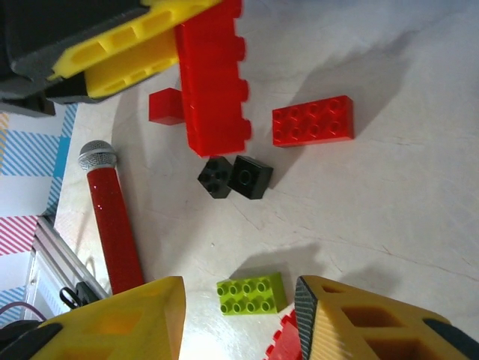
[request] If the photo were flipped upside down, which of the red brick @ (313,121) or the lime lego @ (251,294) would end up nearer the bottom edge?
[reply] the red brick
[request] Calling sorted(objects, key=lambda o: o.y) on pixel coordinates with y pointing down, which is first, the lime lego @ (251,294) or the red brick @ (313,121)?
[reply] the red brick
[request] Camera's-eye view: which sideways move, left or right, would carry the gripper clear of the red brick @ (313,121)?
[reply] left
